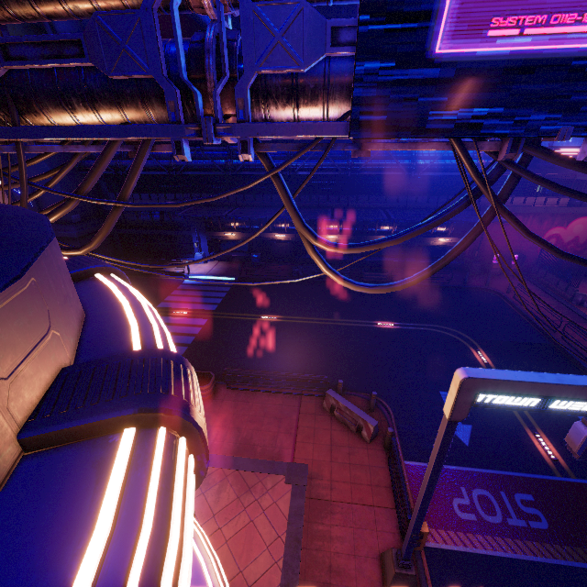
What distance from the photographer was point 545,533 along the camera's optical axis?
9125mm

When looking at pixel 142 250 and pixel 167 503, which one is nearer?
pixel 167 503

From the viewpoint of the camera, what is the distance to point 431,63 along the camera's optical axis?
3611 mm

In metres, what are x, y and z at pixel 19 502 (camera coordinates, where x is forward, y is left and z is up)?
(1.12, 1.05, -0.80)

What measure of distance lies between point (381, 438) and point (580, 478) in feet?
22.9

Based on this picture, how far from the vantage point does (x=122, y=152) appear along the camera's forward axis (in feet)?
85.9

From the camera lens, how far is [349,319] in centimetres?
2041

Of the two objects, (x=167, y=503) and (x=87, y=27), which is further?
(x=87, y=27)

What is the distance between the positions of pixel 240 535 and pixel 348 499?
11.9 ft

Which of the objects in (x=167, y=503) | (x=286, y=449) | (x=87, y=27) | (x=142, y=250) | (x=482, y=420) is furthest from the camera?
(x=142, y=250)

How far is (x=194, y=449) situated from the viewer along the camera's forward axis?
63.8 inches

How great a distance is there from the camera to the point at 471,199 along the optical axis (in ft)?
16.6

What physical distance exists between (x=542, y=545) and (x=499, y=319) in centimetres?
1446

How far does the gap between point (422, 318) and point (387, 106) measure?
1869cm

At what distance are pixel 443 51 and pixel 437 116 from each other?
0.69 m

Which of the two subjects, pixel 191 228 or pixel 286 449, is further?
pixel 191 228

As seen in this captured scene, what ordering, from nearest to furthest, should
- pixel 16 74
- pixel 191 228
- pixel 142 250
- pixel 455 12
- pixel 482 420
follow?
pixel 455 12 < pixel 16 74 < pixel 482 420 < pixel 191 228 < pixel 142 250

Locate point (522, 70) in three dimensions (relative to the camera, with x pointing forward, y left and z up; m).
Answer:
(3.56, -2.77, 2.71)

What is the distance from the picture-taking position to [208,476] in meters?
10.6

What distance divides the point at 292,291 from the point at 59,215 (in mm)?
18864

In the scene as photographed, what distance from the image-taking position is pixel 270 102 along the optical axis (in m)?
4.73

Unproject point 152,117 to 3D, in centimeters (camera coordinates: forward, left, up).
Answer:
(515, 247, 308)

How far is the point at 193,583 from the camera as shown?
445cm
